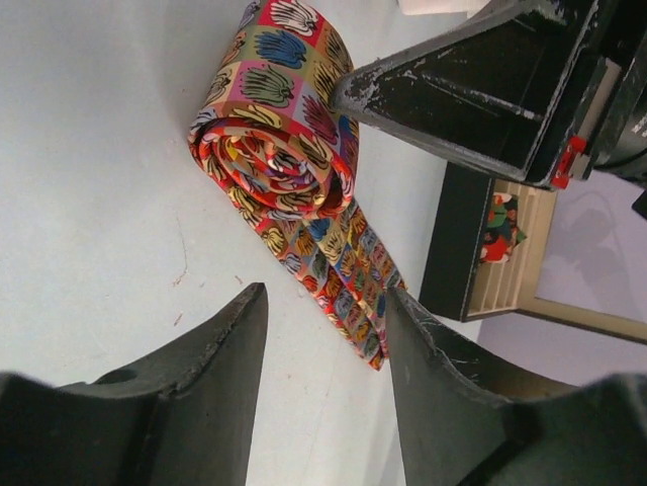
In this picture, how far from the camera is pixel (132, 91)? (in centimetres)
15 centimetres
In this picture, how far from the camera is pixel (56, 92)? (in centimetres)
13 centimetres
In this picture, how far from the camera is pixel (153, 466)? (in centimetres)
6 centimetres
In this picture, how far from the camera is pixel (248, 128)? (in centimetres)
15 centimetres
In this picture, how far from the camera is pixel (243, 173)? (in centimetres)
19 centimetres
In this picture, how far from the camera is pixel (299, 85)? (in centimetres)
16 centimetres
